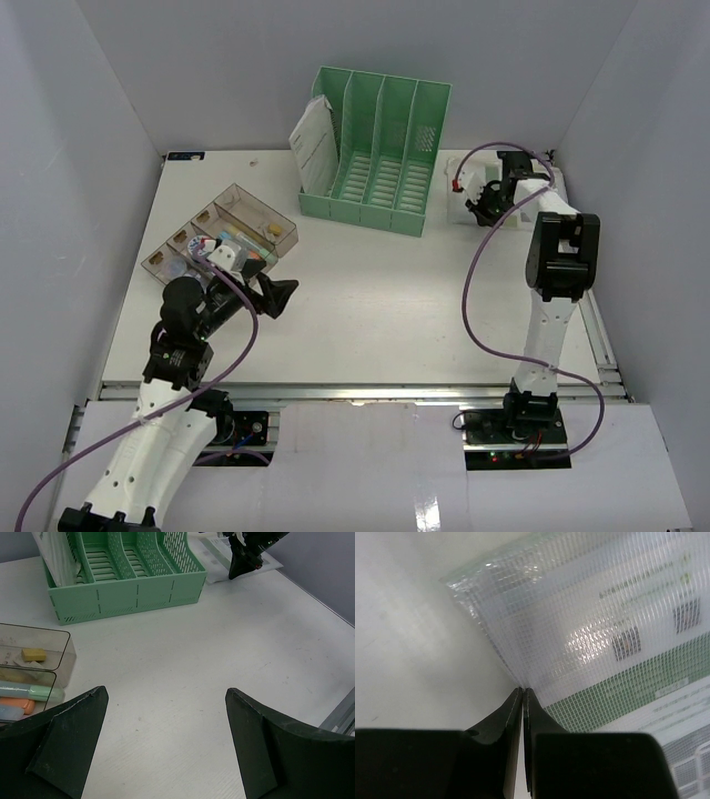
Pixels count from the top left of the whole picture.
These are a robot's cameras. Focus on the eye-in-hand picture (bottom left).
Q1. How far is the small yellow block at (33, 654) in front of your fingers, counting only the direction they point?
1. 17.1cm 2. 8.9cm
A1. 1.

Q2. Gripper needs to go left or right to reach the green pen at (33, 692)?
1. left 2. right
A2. 1.

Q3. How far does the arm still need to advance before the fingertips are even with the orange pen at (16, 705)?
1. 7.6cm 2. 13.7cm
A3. 1.

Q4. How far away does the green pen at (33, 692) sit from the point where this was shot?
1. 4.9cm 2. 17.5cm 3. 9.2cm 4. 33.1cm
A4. 4.

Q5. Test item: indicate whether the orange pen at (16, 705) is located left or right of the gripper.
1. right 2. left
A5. 2.

